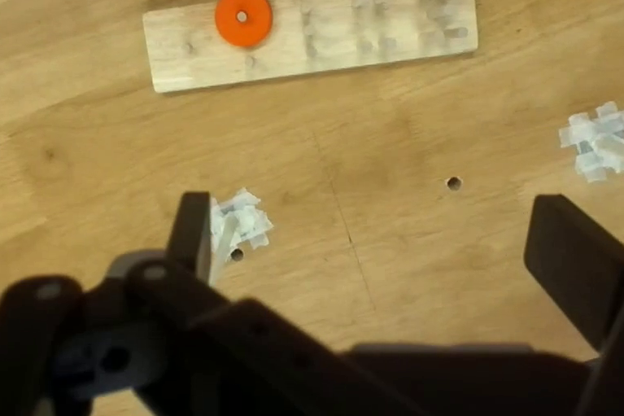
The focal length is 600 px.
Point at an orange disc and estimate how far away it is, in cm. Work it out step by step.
Position in the image: (242, 10)
Endpoints: (215, 17), (272, 17)
Apparent span = 272 - 215 = 57 px
Actual span ≈ 3.7 cm
Depth = focal length * actual span / apparent span = 600 * 3.7 / 57 = 38.9 cm
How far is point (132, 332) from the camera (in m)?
0.112
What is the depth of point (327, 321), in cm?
42.7
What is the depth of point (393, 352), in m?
0.097
